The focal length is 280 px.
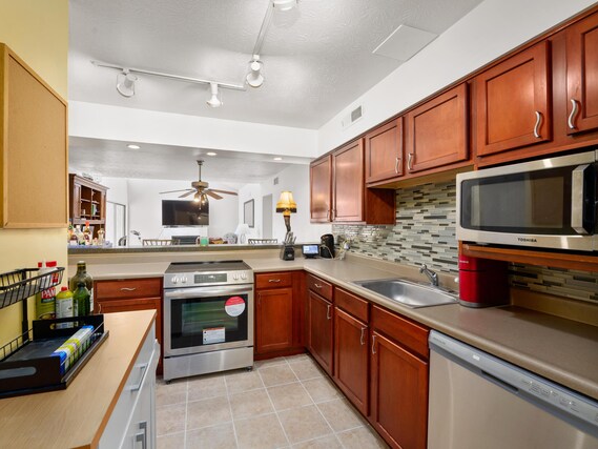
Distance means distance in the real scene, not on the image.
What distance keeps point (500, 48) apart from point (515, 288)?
3.85ft

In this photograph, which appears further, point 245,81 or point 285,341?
point 285,341

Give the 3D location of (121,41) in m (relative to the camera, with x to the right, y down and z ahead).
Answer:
(-1.09, -1.11, 1.66)

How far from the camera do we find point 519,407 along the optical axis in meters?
0.96

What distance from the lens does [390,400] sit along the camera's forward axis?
60.7 inches

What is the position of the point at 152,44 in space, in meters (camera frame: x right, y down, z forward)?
(-0.91, -1.11, 1.69)

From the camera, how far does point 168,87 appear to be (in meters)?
2.20

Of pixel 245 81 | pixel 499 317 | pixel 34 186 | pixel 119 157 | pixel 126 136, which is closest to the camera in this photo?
pixel 34 186

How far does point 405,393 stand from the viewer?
4.72 feet

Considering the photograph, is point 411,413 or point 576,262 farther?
point 411,413

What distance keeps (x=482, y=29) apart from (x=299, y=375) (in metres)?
2.58

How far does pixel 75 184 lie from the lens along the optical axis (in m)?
4.36

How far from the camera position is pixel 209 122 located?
278 centimetres

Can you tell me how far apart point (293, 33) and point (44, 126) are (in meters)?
1.34

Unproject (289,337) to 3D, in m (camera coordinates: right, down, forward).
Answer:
(-0.10, 1.06, 2.64)

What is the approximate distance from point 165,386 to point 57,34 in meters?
2.35

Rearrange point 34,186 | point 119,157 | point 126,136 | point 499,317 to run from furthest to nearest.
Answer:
1. point 119,157
2. point 126,136
3. point 499,317
4. point 34,186

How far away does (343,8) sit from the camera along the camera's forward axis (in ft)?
4.81

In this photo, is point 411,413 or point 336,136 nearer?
point 411,413

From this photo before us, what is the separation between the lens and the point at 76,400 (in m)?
0.65

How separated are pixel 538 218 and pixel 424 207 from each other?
1047mm

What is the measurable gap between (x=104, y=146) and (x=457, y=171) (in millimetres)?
3042

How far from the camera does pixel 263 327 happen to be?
8.34ft
